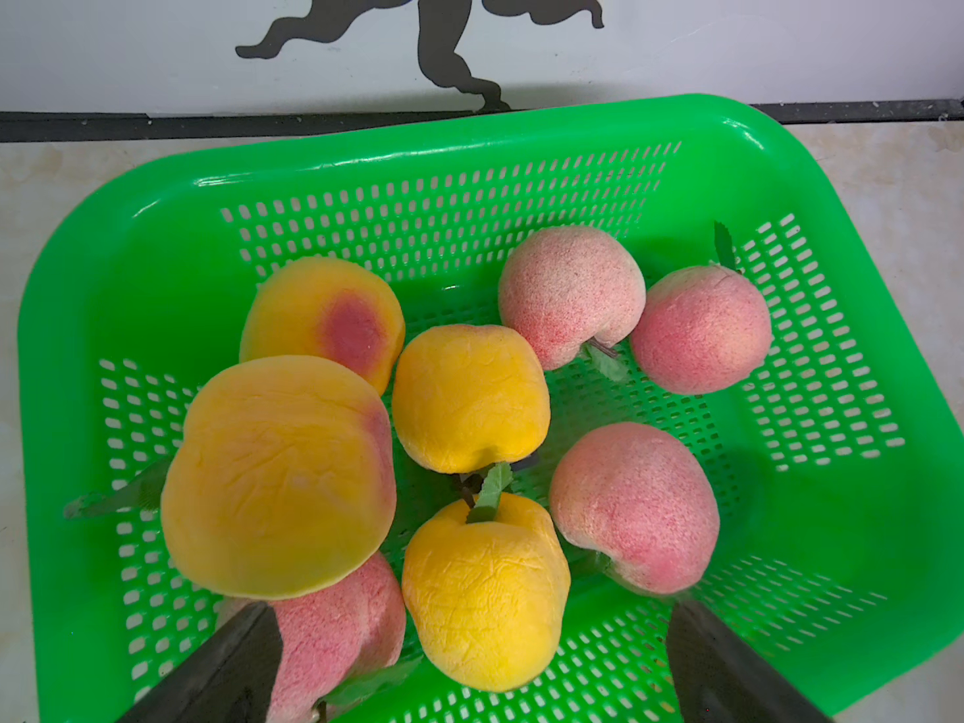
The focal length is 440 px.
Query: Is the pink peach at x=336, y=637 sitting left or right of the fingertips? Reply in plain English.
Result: Compared with the jaws, the pink peach at x=336, y=637 is off to the left.
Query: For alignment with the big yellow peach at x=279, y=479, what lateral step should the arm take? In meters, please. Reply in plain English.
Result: To be in line with the big yellow peach at x=279, y=479, the fingertips should slide 0.052 meters to the left.
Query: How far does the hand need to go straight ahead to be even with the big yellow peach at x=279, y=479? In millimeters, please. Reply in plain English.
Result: The big yellow peach at x=279, y=479 lies ahead of the gripper tips, along the gripper axis, by 36 millimeters.
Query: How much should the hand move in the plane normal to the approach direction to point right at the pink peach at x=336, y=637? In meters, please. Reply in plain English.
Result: Aligning the claw with the pink peach at x=336, y=637 in gripper coordinates takes 0.047 meters to the left and 0.061 meters down.
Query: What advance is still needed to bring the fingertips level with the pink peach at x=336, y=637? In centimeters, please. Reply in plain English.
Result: Only counting the approach direction, the pink peach at x=336, y=637 is forward of the fingertip plane by 4.1 centimeters.
